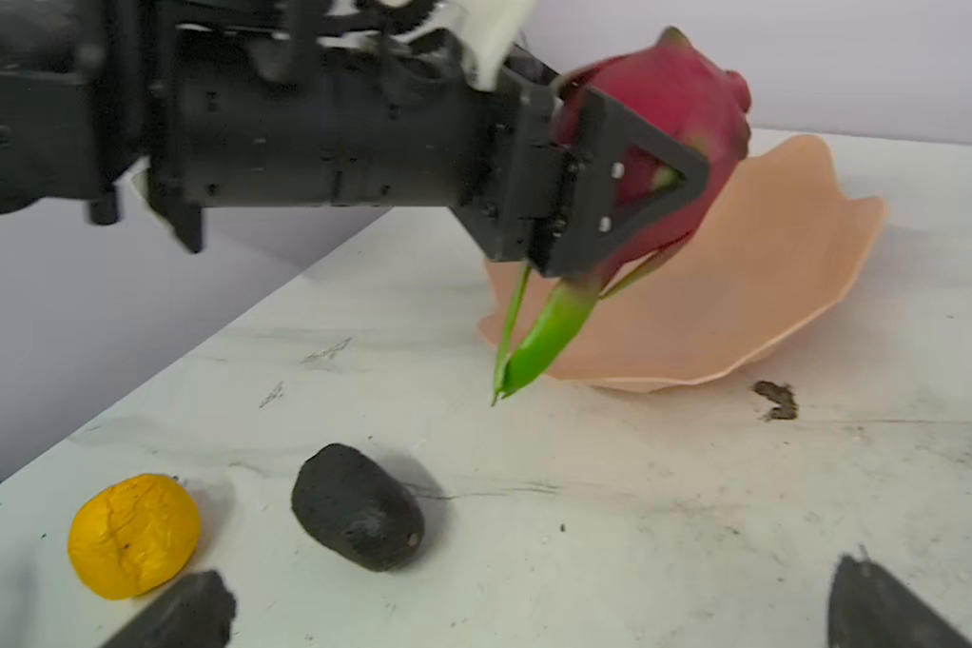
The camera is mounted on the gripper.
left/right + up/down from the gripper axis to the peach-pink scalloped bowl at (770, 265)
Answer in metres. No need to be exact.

Go 0.17 m right and 0.12 m down.

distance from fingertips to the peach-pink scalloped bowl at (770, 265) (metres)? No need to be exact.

My estimate: 0.37 m.

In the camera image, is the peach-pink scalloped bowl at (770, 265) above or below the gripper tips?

In the camera image, the peach-pink scalloped bowl at (770, 265) is above the gripper tips.

